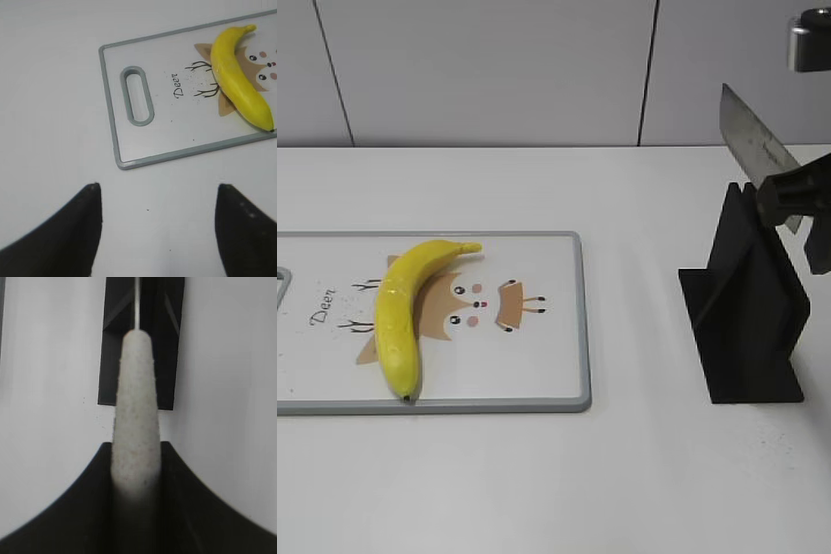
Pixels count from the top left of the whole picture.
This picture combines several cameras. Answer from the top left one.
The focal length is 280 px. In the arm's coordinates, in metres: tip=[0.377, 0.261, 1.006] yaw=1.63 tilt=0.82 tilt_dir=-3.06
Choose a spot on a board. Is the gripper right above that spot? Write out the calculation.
Board: at (140, 141)
Spot straight below the gripper: (157, 249)
Error right in the image ≈ -0.026 m
Error up in the image ≈ 0.140 m
Image right, in the arm's axes = (cos(yaw), sin(yaw)) = (cos(1.63), sin(1.63)) = (-0.059, 0.998)
Image up, in the arm's axes = (-sin(yaw), cos(yaw)) = (-0.998, -0.059)
Move = error right × image right + error up × image up = -0.026 × (-0.059, 0.998) + 0.140 × (-0.998, -0.059) = (-0.138, -0.034) m
Target = tip + move = (0.377, 0.261) + (-0.138, -0.034) = (0.239, 0.227) m
Length of the move = √((-0.138)² + (-0.034)²) = 0.142 m
Lined up (within 0.02 m)? 0.142 ≥ 0.02, so no
